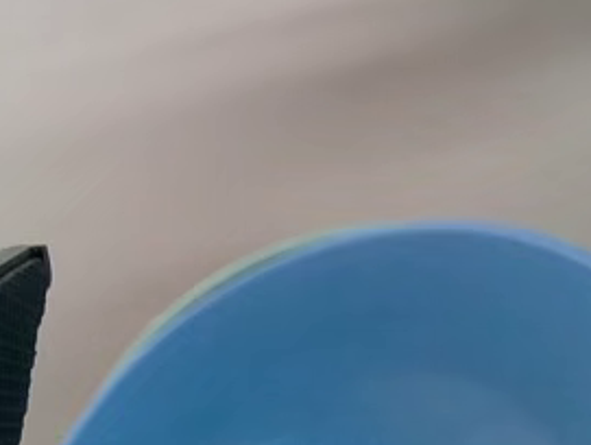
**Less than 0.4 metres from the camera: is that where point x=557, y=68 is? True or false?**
true

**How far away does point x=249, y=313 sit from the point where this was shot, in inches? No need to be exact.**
approx. 8 inches

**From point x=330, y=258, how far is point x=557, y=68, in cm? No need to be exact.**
approx. 16 centimetres

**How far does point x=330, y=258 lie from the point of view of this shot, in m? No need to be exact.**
approx. 0.19 metres

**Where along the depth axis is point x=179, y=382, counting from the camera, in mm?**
approx. 198 millimetres

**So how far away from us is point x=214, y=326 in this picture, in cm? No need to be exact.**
approx. 20 centimetres

